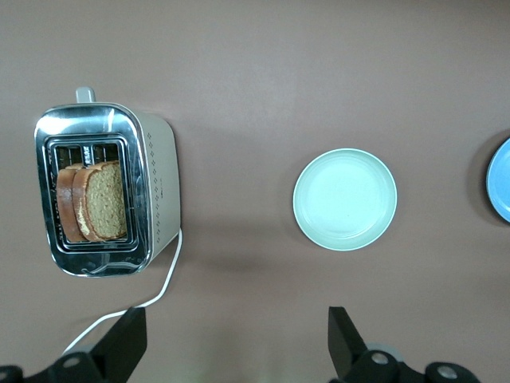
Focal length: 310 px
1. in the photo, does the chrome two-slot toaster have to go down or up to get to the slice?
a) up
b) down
b)
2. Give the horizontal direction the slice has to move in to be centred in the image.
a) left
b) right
b)
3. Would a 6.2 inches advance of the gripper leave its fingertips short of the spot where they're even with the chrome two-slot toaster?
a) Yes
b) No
a)
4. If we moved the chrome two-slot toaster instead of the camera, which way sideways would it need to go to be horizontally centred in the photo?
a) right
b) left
a)
